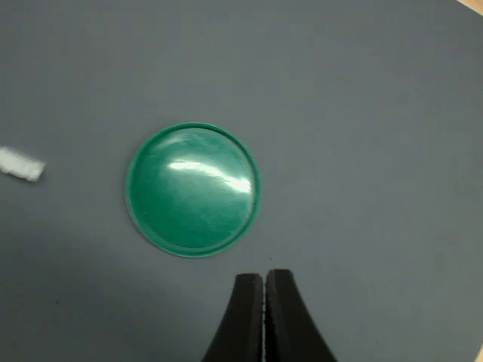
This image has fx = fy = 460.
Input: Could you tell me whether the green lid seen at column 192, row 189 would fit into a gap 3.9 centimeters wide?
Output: No
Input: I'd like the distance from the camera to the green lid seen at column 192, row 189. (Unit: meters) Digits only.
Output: 0.300
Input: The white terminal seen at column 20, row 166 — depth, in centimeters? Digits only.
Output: 28.8
